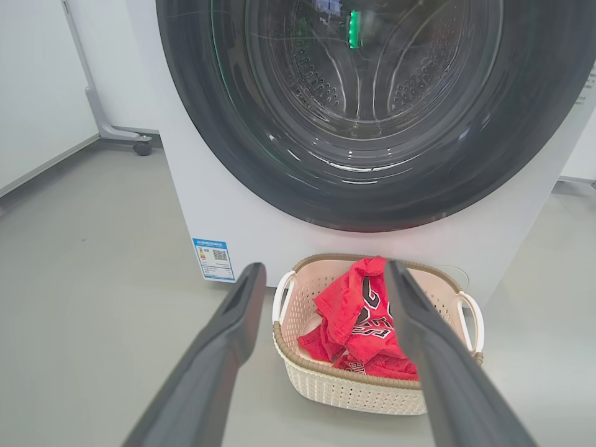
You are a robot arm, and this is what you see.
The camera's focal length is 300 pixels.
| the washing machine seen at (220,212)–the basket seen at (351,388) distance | 32.6 cm |
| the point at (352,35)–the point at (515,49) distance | 18.5 cm |
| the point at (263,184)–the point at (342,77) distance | 18.1 cm |
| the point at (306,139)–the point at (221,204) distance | 17.1 cm |
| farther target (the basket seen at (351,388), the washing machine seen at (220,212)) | The washing machine |
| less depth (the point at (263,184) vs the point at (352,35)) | The point at (352,35) |
